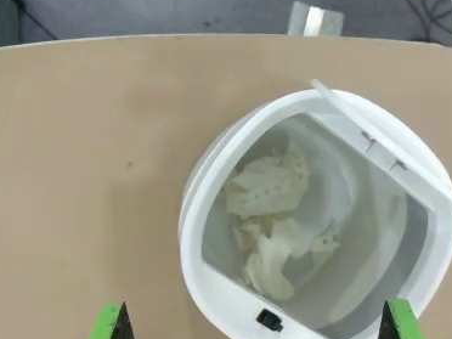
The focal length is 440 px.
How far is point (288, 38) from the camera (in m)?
0.326
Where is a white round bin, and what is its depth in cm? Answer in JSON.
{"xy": [393, 219], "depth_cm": 28.1}
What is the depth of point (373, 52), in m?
0.340
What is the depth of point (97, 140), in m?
0.308
